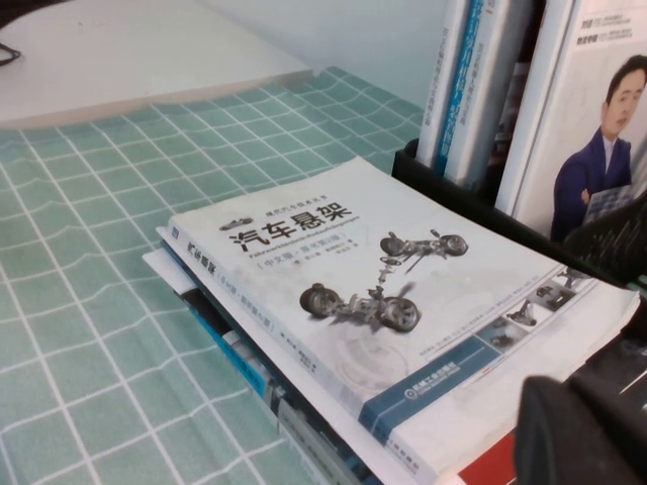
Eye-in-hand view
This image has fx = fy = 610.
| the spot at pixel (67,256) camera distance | 537 mm |
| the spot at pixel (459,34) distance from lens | 482 mm |
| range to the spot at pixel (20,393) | 409 mm |
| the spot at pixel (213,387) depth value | 421 mm |
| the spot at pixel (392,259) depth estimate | 441 mm |
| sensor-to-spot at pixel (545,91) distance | 438 mm |
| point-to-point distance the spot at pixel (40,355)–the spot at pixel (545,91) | 405 mm |
